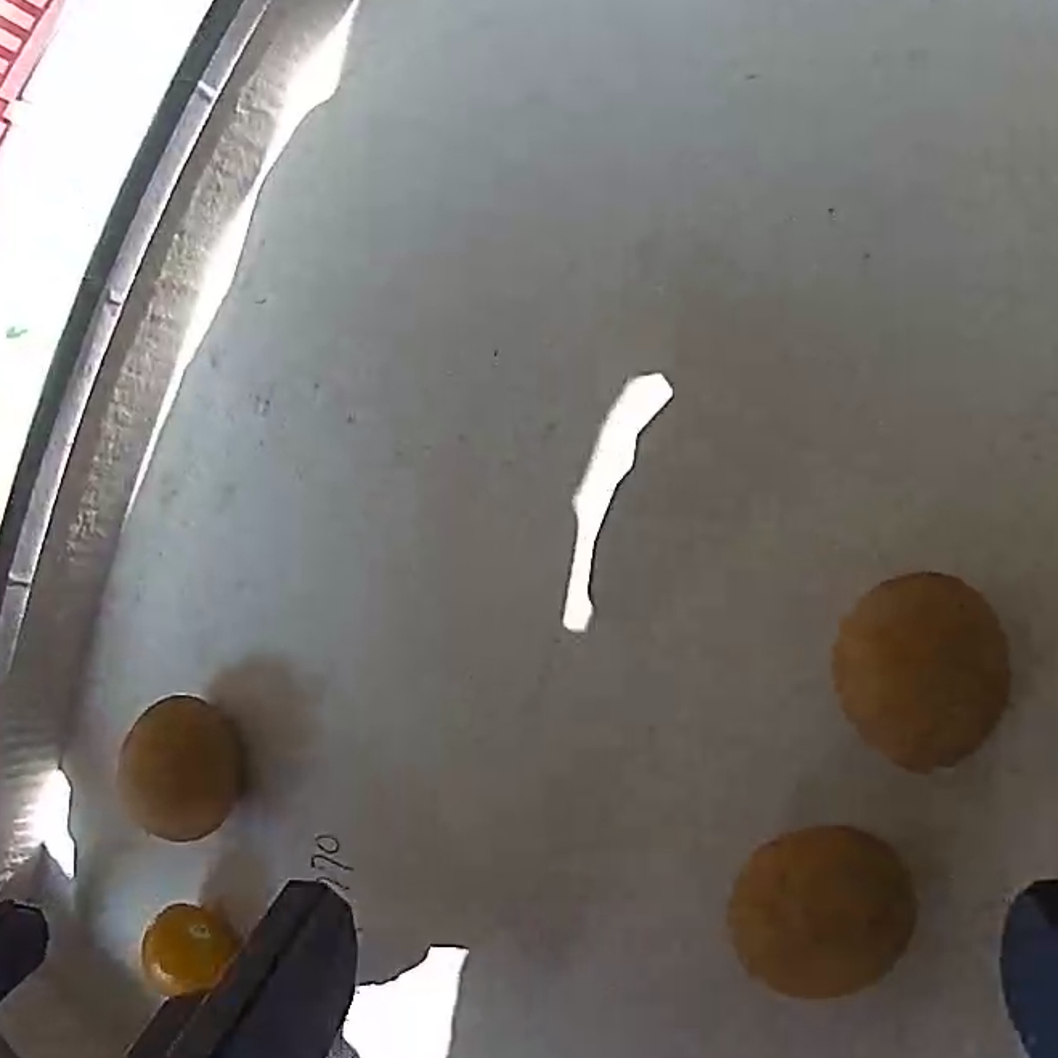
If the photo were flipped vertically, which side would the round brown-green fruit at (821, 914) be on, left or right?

right

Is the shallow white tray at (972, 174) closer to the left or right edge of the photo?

right

